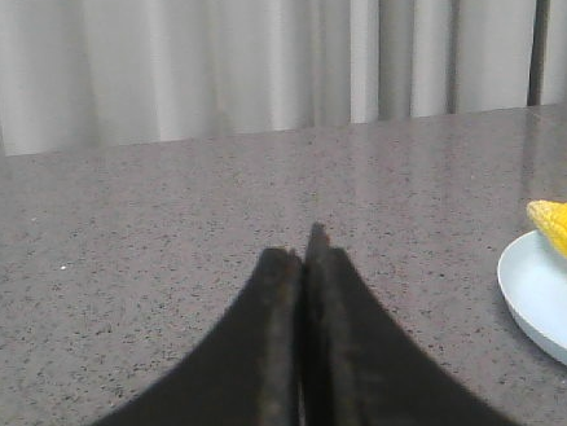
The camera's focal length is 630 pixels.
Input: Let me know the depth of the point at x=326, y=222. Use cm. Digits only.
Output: 54.8
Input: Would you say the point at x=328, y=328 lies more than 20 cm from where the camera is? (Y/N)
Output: N.
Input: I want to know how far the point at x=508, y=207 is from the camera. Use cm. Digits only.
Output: 55.4
